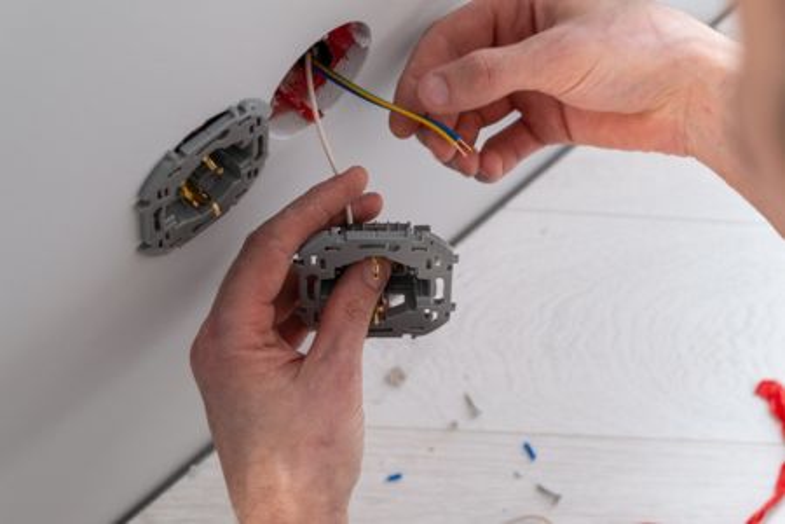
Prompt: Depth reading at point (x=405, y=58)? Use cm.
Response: 78.5

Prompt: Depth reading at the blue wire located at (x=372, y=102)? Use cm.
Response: 75.5

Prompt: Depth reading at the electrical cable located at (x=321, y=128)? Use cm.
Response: 72.7

